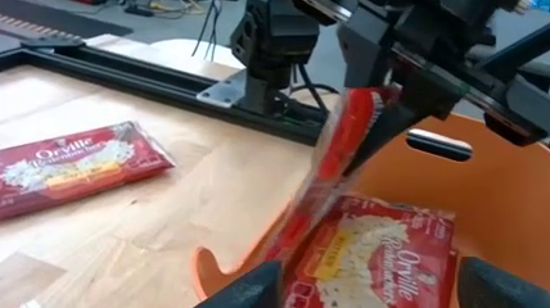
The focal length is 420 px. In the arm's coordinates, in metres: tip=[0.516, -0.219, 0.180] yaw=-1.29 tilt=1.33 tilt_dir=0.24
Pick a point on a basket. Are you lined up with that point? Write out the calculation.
Basket: pixel (504, 188)
Spot straight below the gripper: below the picture
Gap right in the picture ≈ 0.153 m
Gap up in the picture ≈ 0.230 m
Picture right, in the arm's axes = (cos(yaw), sin(yaw)) = (cos(-1.29), sin(-1.29)) = (0.277, -0.961)
Picture up, in the arm's axes = (-sin(yaw), cos(yaw)) = (0.961, 0.277)
Move = gap right × picture right + gap up × picture up = 0.153 × (0.277, -0.961) + 0.230 × (0.961, 0.277) = (0.263, -0.083) m
New position = tip + move = (0.516, -0.219) + (0.263, -0.083) = (0.779, -0.302) m
Length of the move = √(0.263² + (-0.083)²) = 0.276 m
Lined up (within 0.02 m)? 0.276 ≥ 0.02, so no
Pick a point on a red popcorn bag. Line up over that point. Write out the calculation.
Red popcorn bag: pixel (32, 177)
Spot straight below the gripper: below the picture
Gap right in the picture ≈ -0.264 m
Gap up in the picture ≈ 0.245 m
Picture right, in the arm's axes = (cos(yaw), sin(yaw)) = (cos(-1.29), sin(-1.29)) = (0.277, -0.961)
Picture up, in the arm's axes = (-sin(yaw), cos(yaw)) = (0.961, 0.277)
Move = gap right × picture right + gap up × picture up = -0.264 × (0.277, -0.961) + 0.245 × (0.961, 0.277) = (0.162, 0.322) m
New position = tip + move = (0.516, -0.219) + (0.162, 0.322) = (0.678, 0.103) m
Length of the move = √(0.162² + 0.322²) = 0.360 m
Already lined up (within 0.02 m)? 0.360 ≥ 0.02, so no
